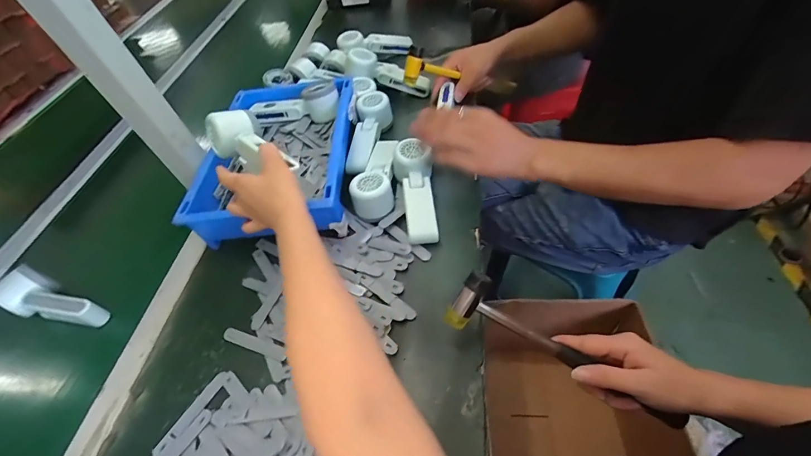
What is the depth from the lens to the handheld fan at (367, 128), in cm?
63.6
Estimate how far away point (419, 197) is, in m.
0.510
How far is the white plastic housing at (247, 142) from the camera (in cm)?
46.0
